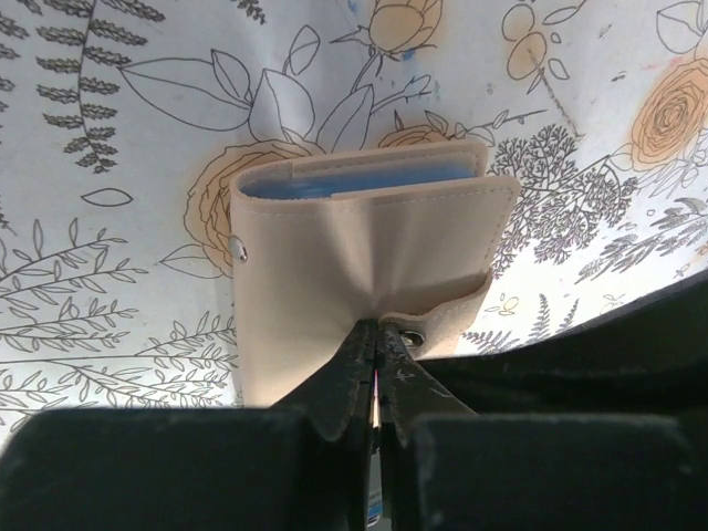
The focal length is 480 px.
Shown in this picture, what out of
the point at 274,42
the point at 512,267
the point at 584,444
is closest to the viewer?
the point at 584,444

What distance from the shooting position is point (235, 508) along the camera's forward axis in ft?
0.099

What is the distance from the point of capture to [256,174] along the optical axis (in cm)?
11.4

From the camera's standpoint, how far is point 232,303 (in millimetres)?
137

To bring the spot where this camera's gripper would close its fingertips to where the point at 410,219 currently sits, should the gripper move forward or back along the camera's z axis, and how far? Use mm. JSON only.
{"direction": "back", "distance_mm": 26}

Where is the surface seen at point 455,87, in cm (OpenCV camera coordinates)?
(2.6, -4.6, 12.2)

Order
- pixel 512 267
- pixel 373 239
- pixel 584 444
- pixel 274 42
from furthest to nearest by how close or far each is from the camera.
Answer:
pixel 512 267 > pixel 373 239 > pixel 274 42 > pixel 584 444

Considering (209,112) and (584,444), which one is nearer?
(584,444)

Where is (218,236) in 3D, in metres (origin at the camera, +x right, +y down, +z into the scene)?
(-0.034, -0.007, 0.122)

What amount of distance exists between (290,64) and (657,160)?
148 millimetres

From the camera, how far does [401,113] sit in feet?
0.396

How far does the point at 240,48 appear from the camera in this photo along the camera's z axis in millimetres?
98

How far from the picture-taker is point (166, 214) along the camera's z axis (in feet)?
0.372

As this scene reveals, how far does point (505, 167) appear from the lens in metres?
0.146

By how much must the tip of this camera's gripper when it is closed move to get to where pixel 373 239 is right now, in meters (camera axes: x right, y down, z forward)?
(-0.001, -0.027, -0.027)

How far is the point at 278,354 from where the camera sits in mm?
139

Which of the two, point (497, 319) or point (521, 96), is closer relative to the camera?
point (521, 96)

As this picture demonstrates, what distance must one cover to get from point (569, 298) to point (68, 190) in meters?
0.195

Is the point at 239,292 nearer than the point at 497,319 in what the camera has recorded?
Yes

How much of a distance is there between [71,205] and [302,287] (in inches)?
2.15

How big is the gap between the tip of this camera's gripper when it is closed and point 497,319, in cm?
7.3

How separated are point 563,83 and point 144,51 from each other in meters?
0.110

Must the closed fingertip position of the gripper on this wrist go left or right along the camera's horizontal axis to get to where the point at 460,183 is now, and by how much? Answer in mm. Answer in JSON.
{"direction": "right", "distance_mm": 22}

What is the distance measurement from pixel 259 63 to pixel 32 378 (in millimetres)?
99

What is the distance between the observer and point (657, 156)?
0.569 ft

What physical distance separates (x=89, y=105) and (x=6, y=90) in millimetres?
13

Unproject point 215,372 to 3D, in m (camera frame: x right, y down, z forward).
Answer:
(-0.043, 0.034, 0.151)
